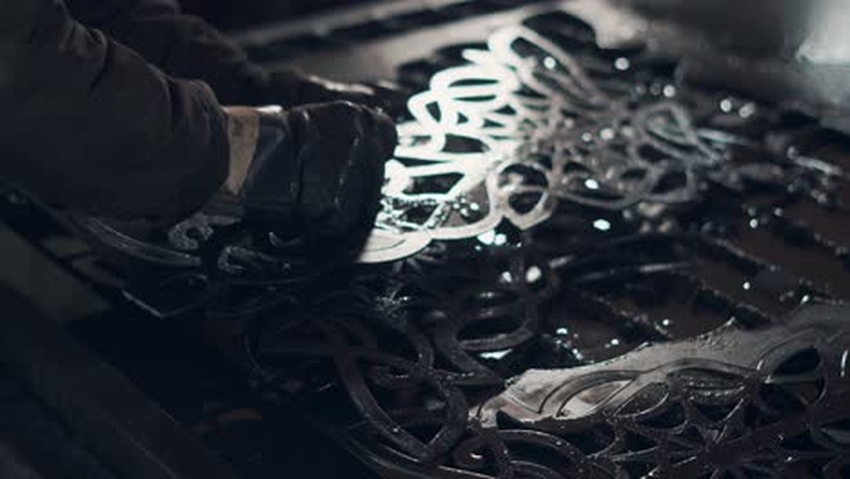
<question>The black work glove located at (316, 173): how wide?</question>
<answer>about 0.12 meters</answer>
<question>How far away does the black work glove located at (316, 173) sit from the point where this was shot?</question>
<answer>about 1.55 meters</answer>
